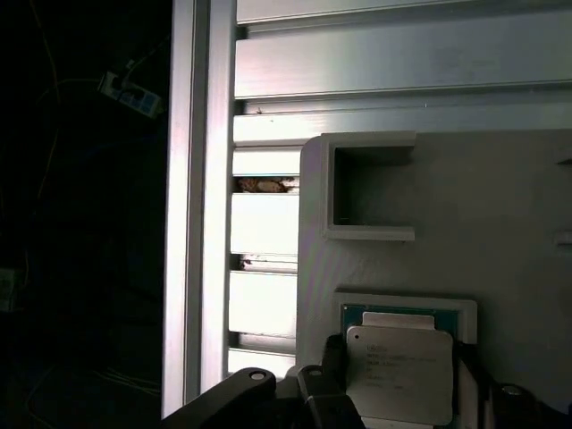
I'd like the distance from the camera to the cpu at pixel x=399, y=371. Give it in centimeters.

14 centimeters, roughly.

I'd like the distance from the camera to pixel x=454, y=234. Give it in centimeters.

15 centimeters, roughly.

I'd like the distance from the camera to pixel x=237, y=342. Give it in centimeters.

19 centimeters, roughly.

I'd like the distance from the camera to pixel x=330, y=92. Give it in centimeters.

17 centimeters, roughly.

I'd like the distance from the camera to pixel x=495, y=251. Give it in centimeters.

15 centimeters, roughly.

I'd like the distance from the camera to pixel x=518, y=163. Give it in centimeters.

15 centimeters, roughly.

